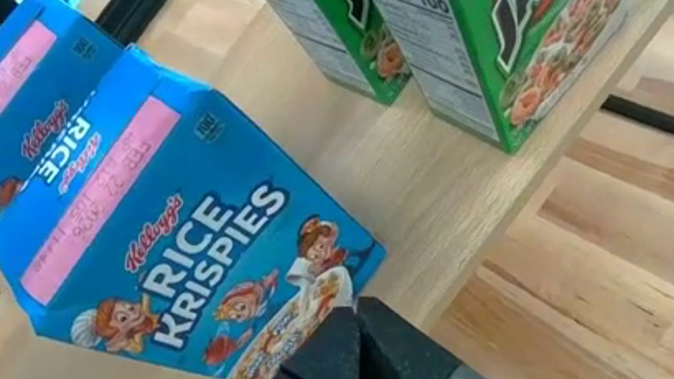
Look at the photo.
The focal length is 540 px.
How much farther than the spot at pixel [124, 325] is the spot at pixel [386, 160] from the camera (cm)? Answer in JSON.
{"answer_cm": 10.7}
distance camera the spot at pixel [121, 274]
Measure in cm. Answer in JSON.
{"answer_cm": 12.9}
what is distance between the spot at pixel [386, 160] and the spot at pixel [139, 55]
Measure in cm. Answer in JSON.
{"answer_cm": 12.9}
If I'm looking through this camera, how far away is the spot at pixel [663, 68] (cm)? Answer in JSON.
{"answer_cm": 36.2}
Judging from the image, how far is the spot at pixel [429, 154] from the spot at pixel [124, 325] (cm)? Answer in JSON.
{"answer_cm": 14.7}
